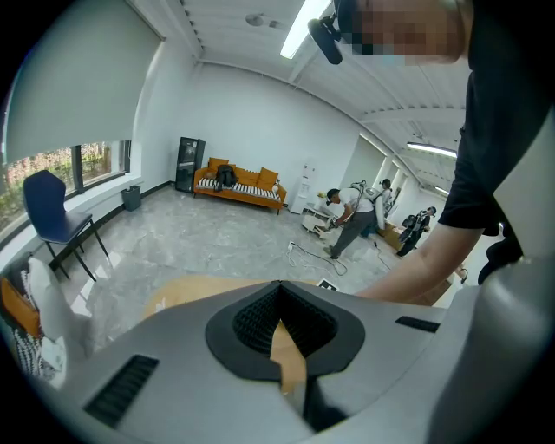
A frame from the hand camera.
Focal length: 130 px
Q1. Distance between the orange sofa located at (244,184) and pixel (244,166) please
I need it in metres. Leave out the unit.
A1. 0.5

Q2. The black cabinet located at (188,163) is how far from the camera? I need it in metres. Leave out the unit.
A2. 2.2

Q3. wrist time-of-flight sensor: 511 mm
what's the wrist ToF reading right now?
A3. The wrist time-of-flight sensor reads 511 mm.

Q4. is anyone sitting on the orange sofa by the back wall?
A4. No, nobody is sitting on it.

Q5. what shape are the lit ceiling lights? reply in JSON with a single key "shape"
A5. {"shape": "long thin rectangle"}

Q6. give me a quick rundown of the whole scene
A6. It's a bright room with white walls and a grey, marble-look floor, seen through a fisheye lens with grey gripper hardware in the foreground. A person in a dark short-sleeved top leans in on the right, and more people are further back, one bending over some pale equipment. An orange sofa with a striped seat is against the back wall, and a blue chair stands near the window on the left.

